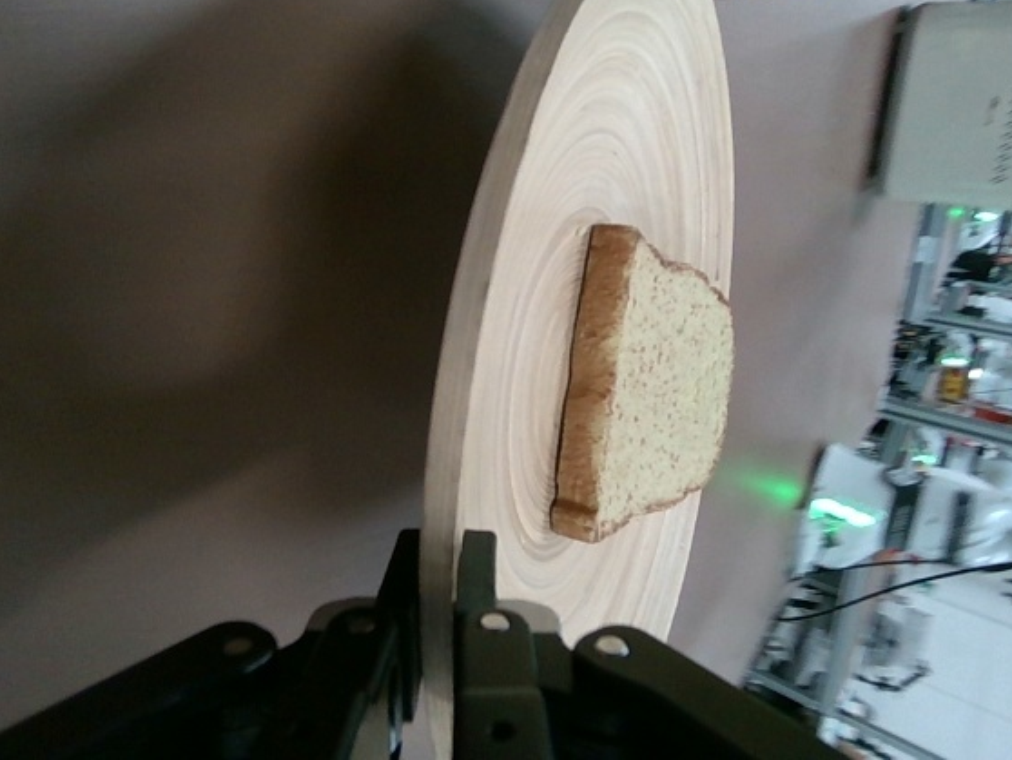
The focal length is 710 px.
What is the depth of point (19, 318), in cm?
15.6
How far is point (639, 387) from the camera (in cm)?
26.5
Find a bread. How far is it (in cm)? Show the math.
Location: (664, 389)
Edges: (629, 521), (665, 259)
Size in pixels = sqrt((665 - 629)^2 + (521 - 259)^2) = 264 px
True size: about 10.2 cm
Distance = focal length * true size / size in pixels = 710 * 10.2 / 264 = 27.4 cm
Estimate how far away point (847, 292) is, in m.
1.00
